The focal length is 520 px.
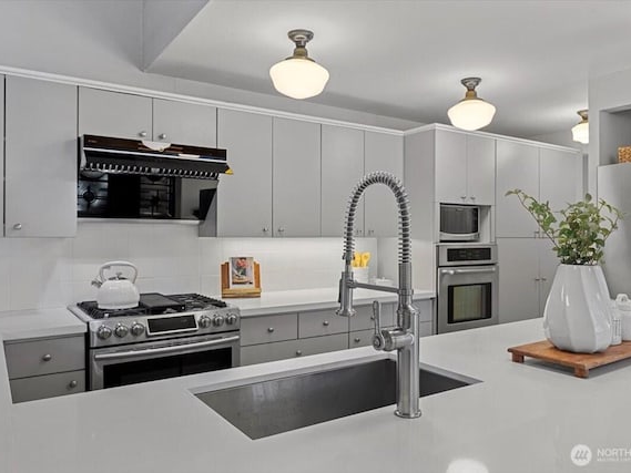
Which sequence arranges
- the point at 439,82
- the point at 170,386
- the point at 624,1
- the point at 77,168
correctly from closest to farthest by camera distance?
1. the point at 170,386
2. the point at 624,1
3. the point at 77,168
4. the point at 439,82

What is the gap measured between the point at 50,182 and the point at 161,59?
94 cm

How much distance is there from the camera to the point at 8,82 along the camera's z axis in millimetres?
2627

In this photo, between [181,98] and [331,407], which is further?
[181,98]

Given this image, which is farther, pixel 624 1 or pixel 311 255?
pixel 311 255

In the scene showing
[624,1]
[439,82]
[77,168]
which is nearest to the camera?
[624,1]

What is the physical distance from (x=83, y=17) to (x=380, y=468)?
10.4 feet

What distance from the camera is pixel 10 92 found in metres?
2.63

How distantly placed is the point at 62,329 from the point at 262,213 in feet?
4.58

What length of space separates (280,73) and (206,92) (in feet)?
3.65

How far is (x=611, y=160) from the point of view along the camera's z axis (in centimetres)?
355

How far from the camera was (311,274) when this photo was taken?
13.1ft

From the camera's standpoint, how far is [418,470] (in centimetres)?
94

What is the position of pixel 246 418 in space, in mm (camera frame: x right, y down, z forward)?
(-197, 521, 1494)

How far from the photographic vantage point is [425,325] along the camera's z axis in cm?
381

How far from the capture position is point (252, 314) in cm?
301

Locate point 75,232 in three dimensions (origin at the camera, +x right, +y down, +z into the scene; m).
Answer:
(-1.30, -0.02, 2.84)

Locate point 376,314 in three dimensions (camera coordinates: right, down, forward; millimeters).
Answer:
(155, 198, 1323)

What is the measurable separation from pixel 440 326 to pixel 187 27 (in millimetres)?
2640

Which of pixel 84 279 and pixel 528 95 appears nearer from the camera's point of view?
pixel 84 279

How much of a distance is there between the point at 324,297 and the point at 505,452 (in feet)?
8.32

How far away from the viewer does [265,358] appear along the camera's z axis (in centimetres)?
306

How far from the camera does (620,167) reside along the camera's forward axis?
329 centimetres
